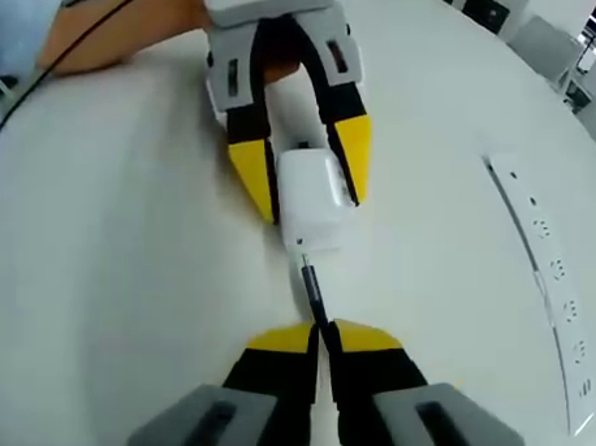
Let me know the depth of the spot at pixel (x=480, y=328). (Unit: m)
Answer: Its depth is about 0.140 metres.
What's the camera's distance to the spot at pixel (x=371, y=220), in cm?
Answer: The depth is 17.3 centimetres.
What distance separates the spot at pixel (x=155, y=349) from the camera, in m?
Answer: Close to 0.119 metres.
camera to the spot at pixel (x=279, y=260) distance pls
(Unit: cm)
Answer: About 15.3 centimetres.
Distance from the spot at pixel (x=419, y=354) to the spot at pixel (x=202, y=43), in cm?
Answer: Close to 38.0 centimetres.
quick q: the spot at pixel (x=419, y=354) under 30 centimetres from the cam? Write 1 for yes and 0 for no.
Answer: 1
